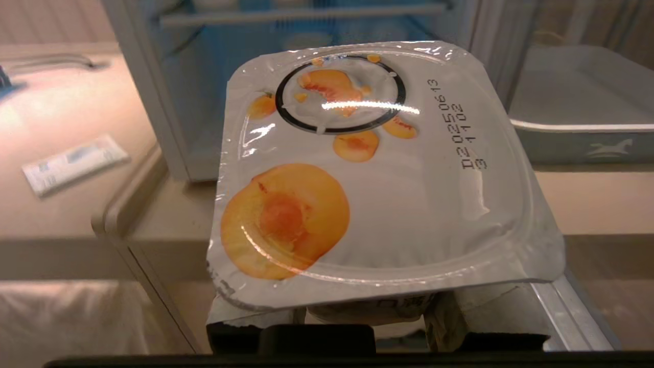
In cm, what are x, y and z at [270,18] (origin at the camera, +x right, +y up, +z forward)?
(-5.9, 16.9, 33.8)

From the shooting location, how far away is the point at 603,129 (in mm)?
434

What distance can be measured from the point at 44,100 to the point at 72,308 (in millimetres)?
446

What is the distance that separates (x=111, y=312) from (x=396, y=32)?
75.5 cm

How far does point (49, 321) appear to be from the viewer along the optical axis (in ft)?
2.32

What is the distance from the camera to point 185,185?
45.8 centimetres

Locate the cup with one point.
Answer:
[378, 168]

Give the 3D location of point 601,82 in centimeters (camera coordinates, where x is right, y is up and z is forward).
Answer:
(54.3, 20.4, 65.6)

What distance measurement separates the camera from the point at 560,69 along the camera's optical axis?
27.88 inches

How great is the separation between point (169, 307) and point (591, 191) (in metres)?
0.62

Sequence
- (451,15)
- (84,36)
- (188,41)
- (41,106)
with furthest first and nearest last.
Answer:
(84,36), (41,106), (188,41), (451,15)

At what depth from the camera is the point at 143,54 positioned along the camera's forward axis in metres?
0.34

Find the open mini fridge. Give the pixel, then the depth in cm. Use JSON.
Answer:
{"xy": [168, 102], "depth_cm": 37.7}

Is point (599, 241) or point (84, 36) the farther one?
point (84, 36)

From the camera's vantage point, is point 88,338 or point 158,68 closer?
point 158,68

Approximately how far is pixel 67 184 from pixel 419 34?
51.2 centimetres

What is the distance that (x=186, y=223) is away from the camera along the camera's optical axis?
40.4 cm

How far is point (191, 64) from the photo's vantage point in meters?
0.42

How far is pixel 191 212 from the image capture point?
0.42 m
